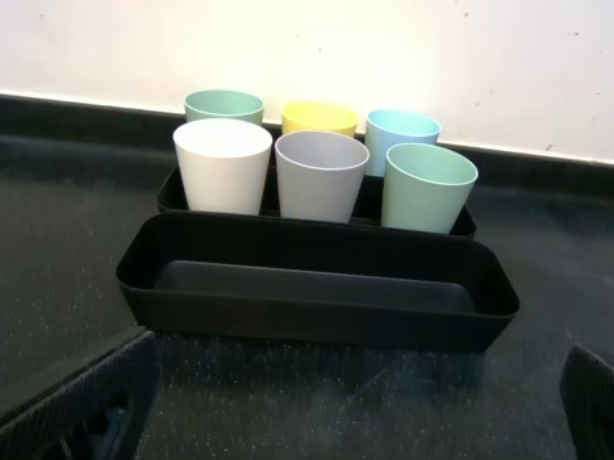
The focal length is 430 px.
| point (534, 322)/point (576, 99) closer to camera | point (534, 322) |
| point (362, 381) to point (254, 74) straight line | 32.7 centimetres |
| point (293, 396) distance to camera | 25.6 centimetres |
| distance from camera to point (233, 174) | 32.9 centimetres |
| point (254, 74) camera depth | 44.7 centimetres |
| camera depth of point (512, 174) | 49.0 centimetres |
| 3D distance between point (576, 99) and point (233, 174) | 38.9 centimetres |
